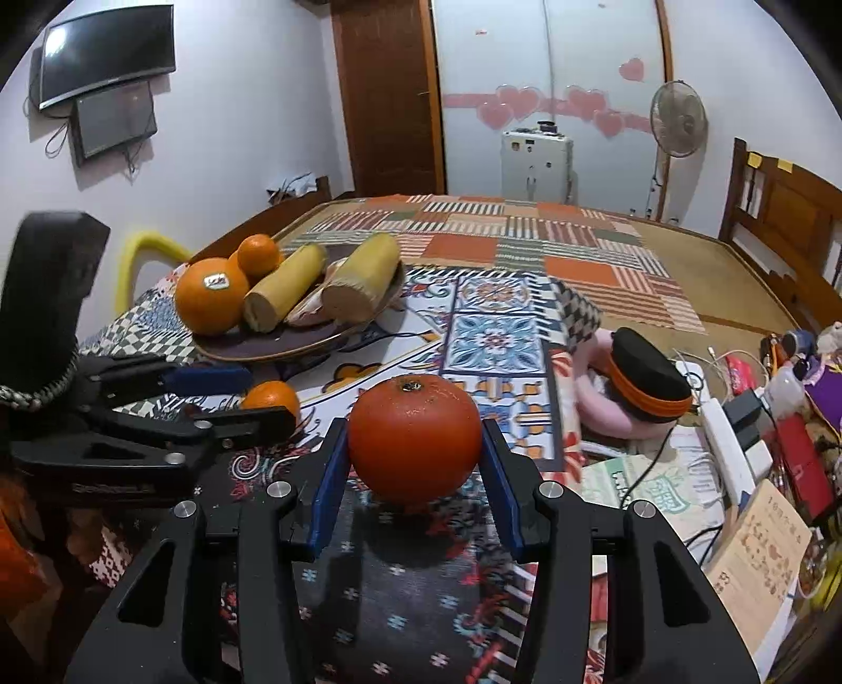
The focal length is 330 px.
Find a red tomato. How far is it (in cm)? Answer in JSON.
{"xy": [416, 428], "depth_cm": 10.1}
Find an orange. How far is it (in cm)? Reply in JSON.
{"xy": [211, 288], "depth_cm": 20.7}
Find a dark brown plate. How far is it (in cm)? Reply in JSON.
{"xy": [241, 345], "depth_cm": 23.4}
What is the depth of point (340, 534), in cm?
13.0
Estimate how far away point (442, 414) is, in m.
0.103
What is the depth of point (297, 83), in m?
1.713
